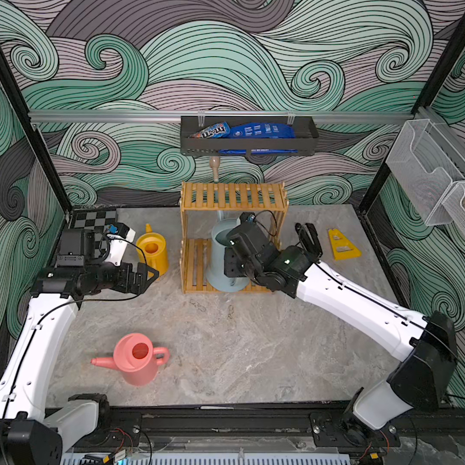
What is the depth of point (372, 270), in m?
1.049
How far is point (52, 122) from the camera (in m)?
1.005
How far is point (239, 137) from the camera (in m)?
0.939
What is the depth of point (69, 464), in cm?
70.8
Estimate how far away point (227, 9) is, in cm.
77.3
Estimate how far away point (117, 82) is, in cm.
91.3
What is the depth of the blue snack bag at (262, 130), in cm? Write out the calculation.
Endpoints: (230, 130), (295, 130)
Physical span ≈ 19.9 cm
Span in pixels = 295 − 230 = 65 px
Focal length ≈ 310 px
Depth = focal length × physical span / span in pixels = 310 × 19.9 / 65 = 94.9 cm
